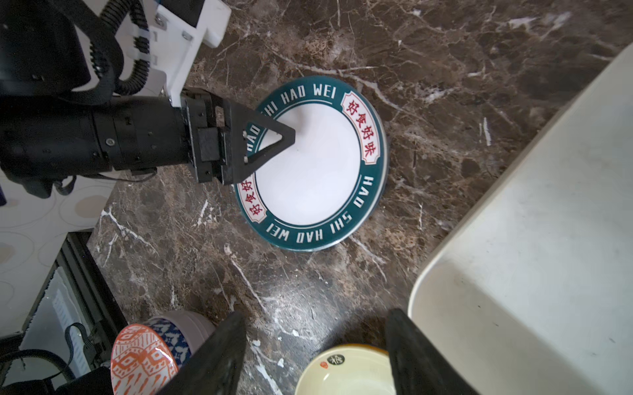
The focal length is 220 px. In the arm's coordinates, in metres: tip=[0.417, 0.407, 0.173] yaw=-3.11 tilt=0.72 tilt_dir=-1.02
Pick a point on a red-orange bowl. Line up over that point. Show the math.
Red-orange bowl: pixel (143, 358)
Where the gripper would land: (374, 266)
Error right in the image ≈ -0.279 m
Error up in the image ≈ -0.111 m
Image right, in the arm's axes = (cos(yaw), sin(yaw)) = (cos(-3.11), sin(-3.11)) = (-1.000, -0.032)
Image up, in the arm's axes = (-sin(yaw), cos(yaw)) = (0.032, -1.000)
Move = error right × image right + error up × image up = -0.279 × (-1.000, -0.032) + (-0.111) × (0.032, -1.000) = (0.275, 0.120) m
Goal = tip + move = (0.417, 0.407) + (0.275, 0.120) = (0.692, 0.527) m
Distance to move = √(0.275² + 0.120²) = 0.300 m
Lined up to begin with (within 0.02 m)? 0.300 ≥ 0.02, so no
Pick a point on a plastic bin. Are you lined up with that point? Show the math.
Plastic bin: pixel (531, 239)
Where the gripper would land: (374, 266)
Error right in the image ≈ 0.133 m
Error up in the image ≈ 0.028 m
Image right, in the arm's axes = (cos(yaw), sin(yaw)) = (cos(-3.11), sin(-3.11)) = (-1.000, -0.032)
Image up, in the arm's axes = (-sin(yaw), cos(yaw)) = (0.032, -1.000)
Move = error right × image right + error up × image up = 0.133 × (-1.000, -0.032) + 0.028 × (0.032, -1.000) = (-0.132, -0.032) m
Goal = tip + move = (0.417, 0.407) + (-0.132, -0.032) = (0.285, 0.375) m
Distance to move = √((-0.132)² + (-0.032)²) = 0.136 m
Lined up (within 0.02 m)? 0.136 ≥ 0.02, so no
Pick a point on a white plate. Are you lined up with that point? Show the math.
White plate: pixel (308, 163)
Where the gripper would land: (374, 266)
Error right in the image ≈ -0.067 m
Error up in the image ≈ 0.108 m
Image right, in the arm's axes = (cos(yaw), sin(yaw)) = (cos(-3.11), sin(-3.11)) = (-1.000, -0.032)
Image up, in the arm's axes = (-sin(yaw), cos(yaw)) = (0.032, -1.000)
Move = error right × image right + error up × image up = -0.067 × (-1.000, -0.032) + 0.108 × (0.032, -1.000) = (0.070, -0.106) m
Goal = tip + move = (0.417, 0.407) + (0.070, -0.106) = (0.487, 0.301) m
Distance to move = √(0.070² + (-0.106)²) = 0.127 m
Lined up (within 0.02 m)? 0.127 ≥ 0.02, so no
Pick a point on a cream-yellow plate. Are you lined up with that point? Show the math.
Cream-yellow plate: pixel (346, 373)
Where the gripper would land: (374, 266)
Error right in the image ≈ -0.029 m
Error up in the image ≈ -0.096 m
Image right, in the arm's axes = (cos(yaw), sin(yaw)) = (cos(-3.11), sin(-3.11)) = (-1.000, -0.032)
Image up, in the arm's axes = (-sin(yaw), cos(yaw)) = (0.032, -1.000)
Move = error right × image right + error up × image up = -0.029 × (-1.000, -0.032) + (-0.096) × (0.032, -1.000) = (0.026, 0.097) m
Goal = tip + move = (0.417, 0.407) + (0.026, 0.097) = (0.443, 0.504) m
Distance to move = √(0.026² + 0.097²) = 0.100 m
Lined up (within 0.02 m)? 0.100 ≥ 0.02, so no
